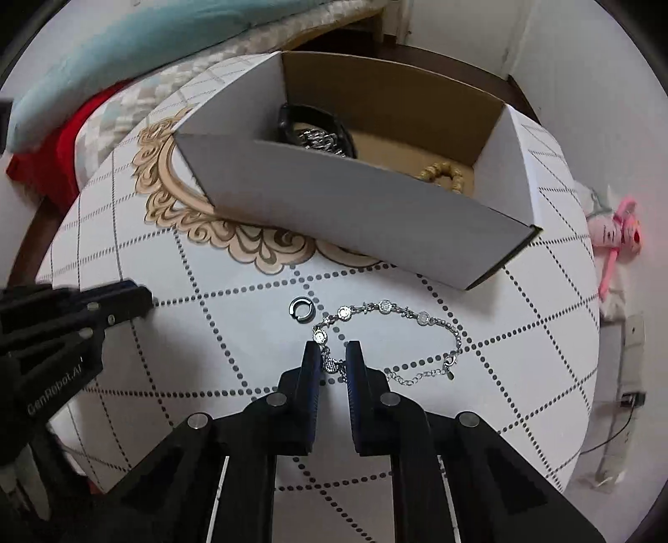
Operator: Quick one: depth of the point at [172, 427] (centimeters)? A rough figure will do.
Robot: The camera is 11 centimeters from the point at [172, 427].
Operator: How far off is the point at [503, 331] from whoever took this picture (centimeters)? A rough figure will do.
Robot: The camera is 13 centimeters from the point at [503, 331].
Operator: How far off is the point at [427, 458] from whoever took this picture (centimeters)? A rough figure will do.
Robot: Estimated at 5 centimeters.
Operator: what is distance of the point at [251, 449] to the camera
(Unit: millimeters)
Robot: Close to 56 millimeters.
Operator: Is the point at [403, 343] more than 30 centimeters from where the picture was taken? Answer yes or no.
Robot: No.
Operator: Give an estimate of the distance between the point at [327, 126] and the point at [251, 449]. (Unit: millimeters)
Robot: Straight line: 201 millimeters.
